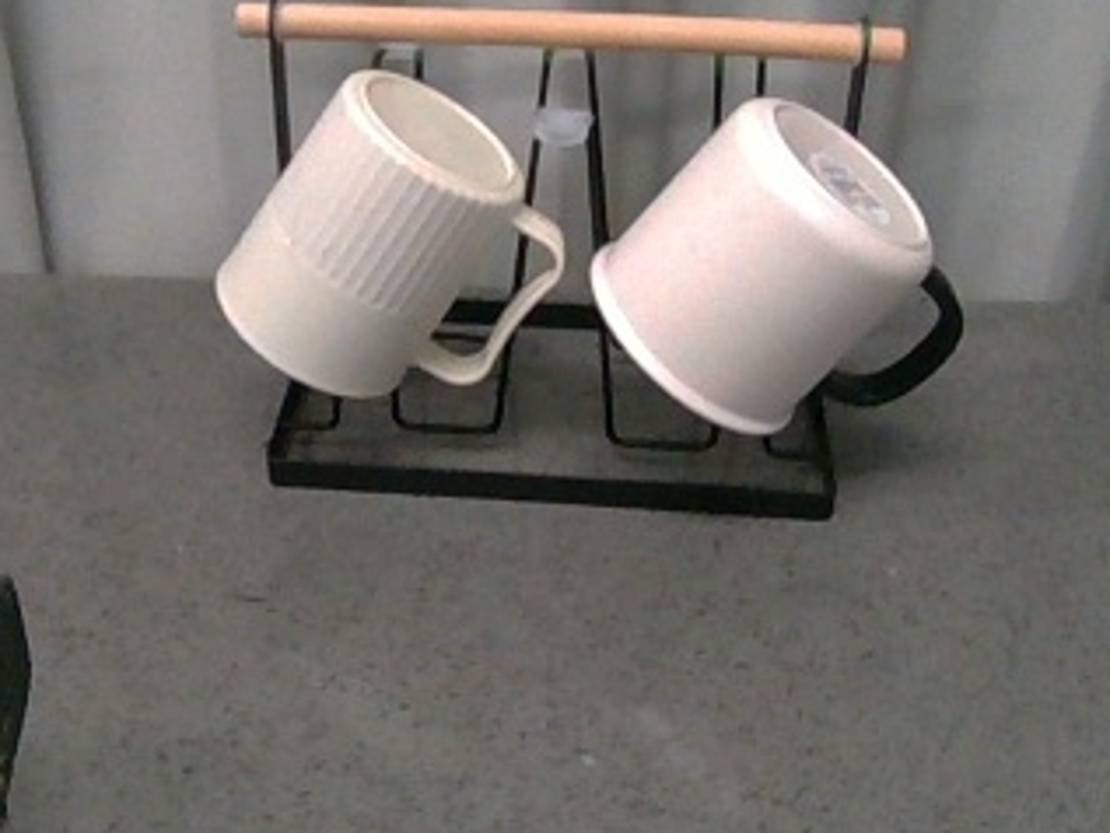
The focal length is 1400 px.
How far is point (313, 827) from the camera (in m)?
0.420
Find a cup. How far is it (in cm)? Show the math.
Position in the image: (341, 281)
Endpoints: (312, 387), (485, 128)
Size in the image = √((485 − 312)² + (387 − 128)²) = 311 px
Physical size ≈ 11.4 cm
Distance from the camera = focal length × physical size ÷ size in the image = 1400 × 11.4 ÷ 311 = 51.3 cm
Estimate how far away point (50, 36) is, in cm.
66.1
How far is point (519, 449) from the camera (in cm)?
57.7
